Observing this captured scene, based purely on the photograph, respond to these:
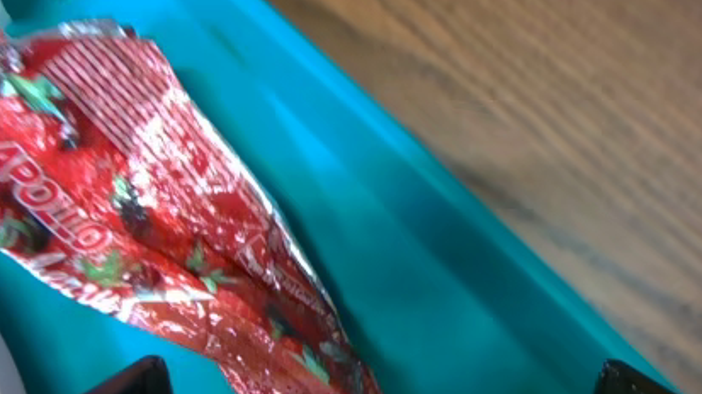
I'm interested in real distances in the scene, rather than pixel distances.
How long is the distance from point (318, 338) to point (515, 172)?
70mm

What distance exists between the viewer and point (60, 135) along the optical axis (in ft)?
0.420

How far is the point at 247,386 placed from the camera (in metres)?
0.133

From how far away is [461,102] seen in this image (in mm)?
152

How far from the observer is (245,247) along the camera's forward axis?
13.3 centimetres

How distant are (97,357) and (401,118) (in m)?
0.105

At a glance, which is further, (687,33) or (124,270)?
(687,33)

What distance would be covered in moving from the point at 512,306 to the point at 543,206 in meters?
0.029

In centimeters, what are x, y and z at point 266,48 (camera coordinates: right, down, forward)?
(-2.2, -4.0, 14.8)

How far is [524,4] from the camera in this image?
154 mm

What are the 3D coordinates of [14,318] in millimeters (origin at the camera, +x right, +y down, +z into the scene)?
(-93, 34, 157)

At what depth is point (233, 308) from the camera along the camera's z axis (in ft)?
0.391

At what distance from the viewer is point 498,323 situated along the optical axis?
13.8 cm

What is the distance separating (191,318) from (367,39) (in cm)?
9.0

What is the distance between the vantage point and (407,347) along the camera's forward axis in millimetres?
140

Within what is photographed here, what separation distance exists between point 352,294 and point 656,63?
4.10 inches

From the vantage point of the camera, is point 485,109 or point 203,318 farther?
point 485,109

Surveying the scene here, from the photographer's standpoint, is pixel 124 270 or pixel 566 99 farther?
pixel 566 99

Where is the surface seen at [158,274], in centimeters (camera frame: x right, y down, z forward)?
(-4.2, 1.7, 12.5)

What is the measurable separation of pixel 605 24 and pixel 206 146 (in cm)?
11.4

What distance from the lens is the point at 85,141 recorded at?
0.429 ft
